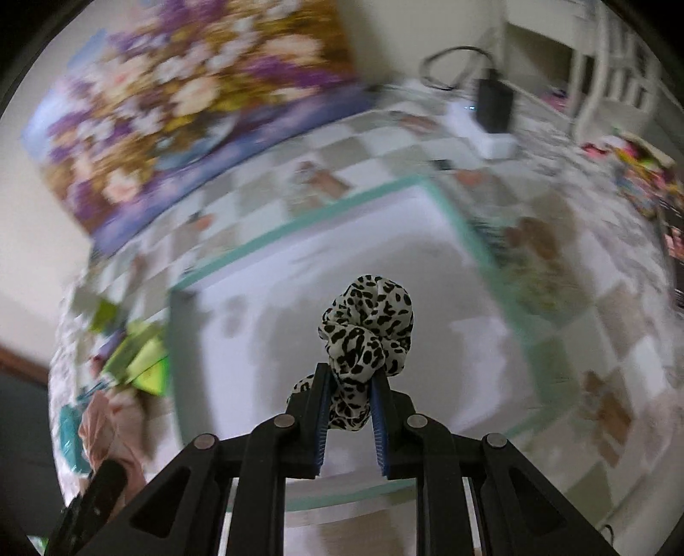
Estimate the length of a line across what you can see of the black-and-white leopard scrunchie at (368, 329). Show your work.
Actual span ≈ 7.9 cm
Opposite edges: (352, 431), (372, 275)
Span in pixels = √((372 - 352)² + (431 - 275)²) = 157 px
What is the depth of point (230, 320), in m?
0.244
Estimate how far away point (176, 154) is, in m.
0.313
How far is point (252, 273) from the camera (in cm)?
25.9
